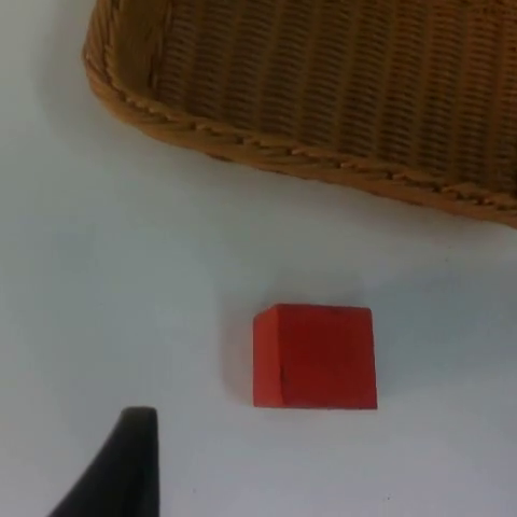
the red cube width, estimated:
6.0cm
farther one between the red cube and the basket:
the basket
